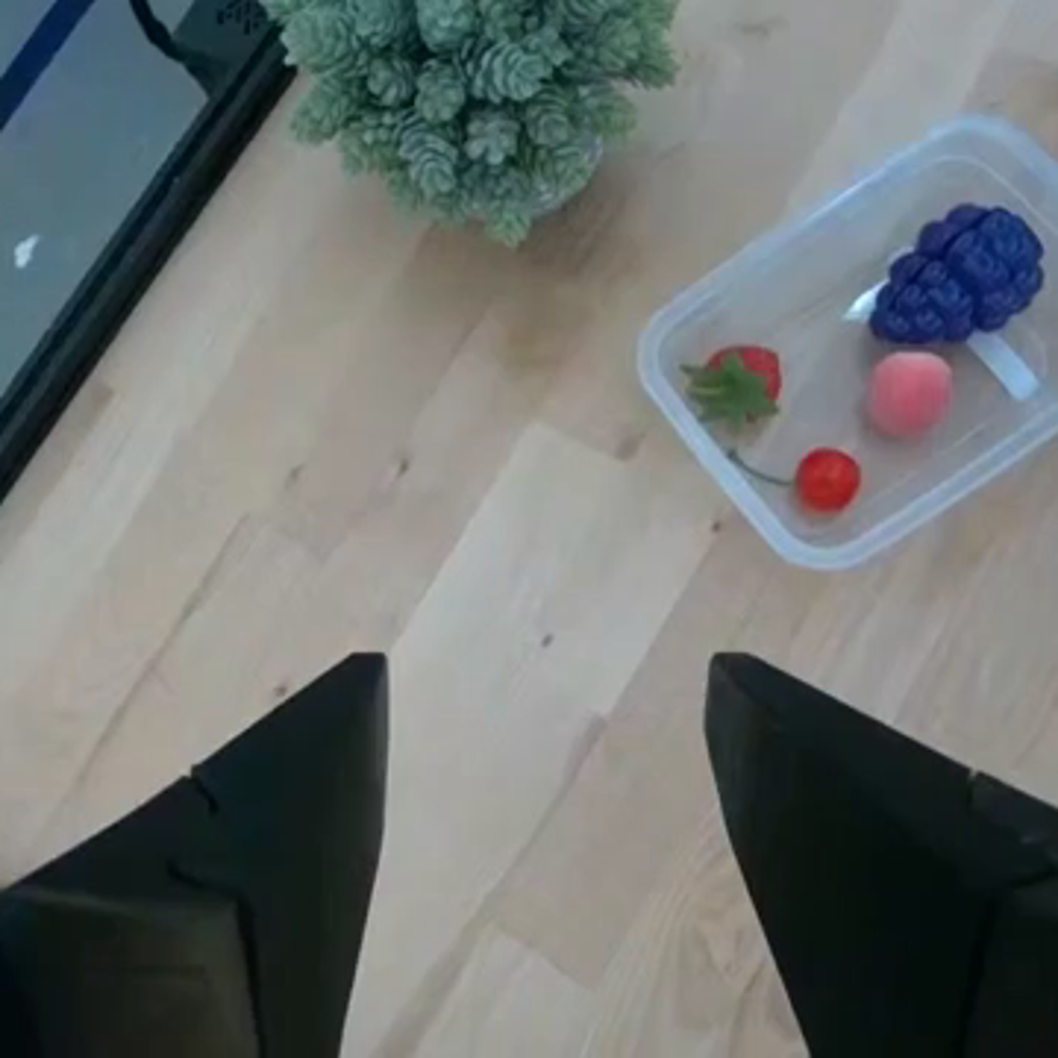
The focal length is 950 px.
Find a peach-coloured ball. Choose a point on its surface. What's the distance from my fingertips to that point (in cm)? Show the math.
Where the fingertips would meet: at (557, 704), depth ≈ 11.0 cm
Peach-coloured ball: at (909, 386), depth ≈ 36.5 cm
Ahead = object depth - fingertip depth = 36.5 - 11.0 = 25.5 cm
Right of the fingertips ≈ 16.0 cm
Down from the fingertips ≈ -7.7 cm
Straight-line distance = √(ahead² + right² + down²) = √(25.5² + 16.0² + (-7.7)²) = 31.1 cm
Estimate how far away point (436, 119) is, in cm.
34.2
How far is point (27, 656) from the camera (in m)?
0.44
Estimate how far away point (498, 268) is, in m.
0.44
